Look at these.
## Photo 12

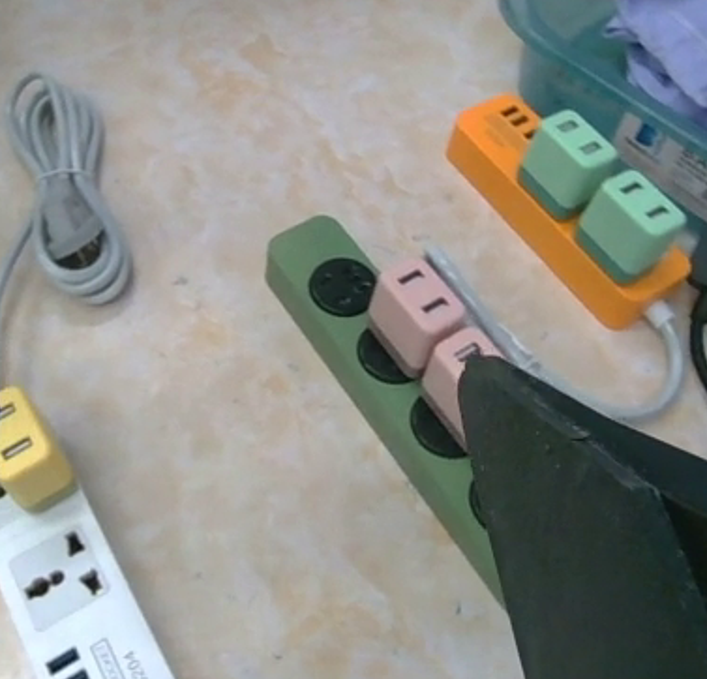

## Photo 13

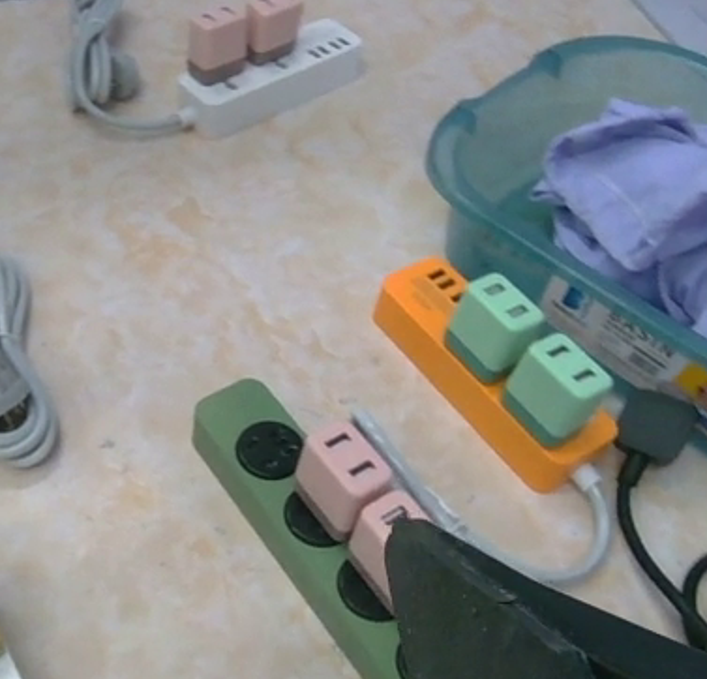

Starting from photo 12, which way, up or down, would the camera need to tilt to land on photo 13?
up
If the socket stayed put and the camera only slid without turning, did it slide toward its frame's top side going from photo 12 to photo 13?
yes
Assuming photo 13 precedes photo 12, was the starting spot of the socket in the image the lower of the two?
yes
